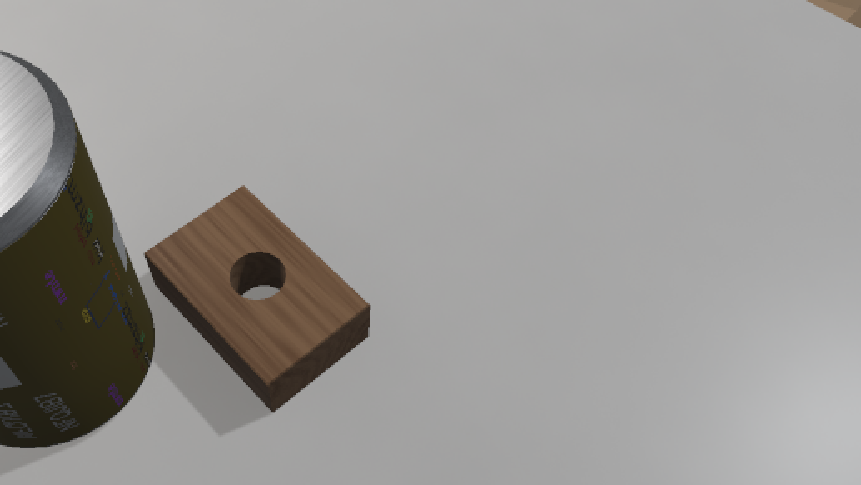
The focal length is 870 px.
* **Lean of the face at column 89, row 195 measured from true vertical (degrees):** 0
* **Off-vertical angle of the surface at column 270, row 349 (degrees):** 90
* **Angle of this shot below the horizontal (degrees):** 55
